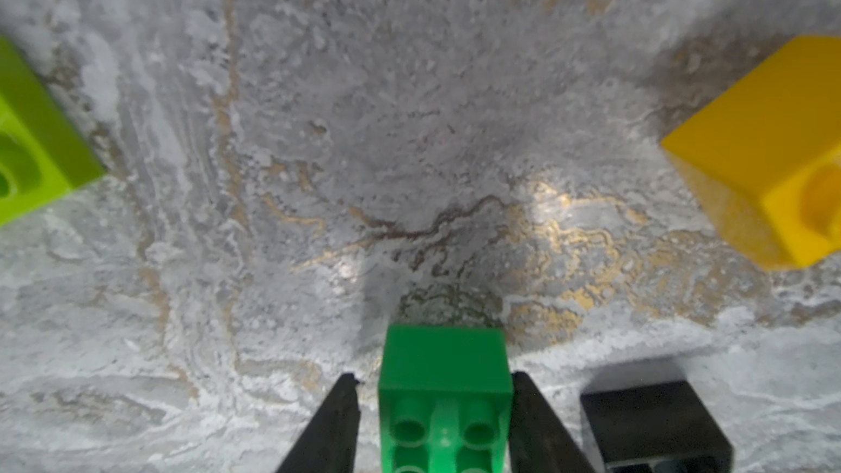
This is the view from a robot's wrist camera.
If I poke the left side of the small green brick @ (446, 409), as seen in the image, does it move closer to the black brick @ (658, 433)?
yes
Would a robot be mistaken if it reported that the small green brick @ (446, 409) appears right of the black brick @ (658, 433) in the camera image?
yes
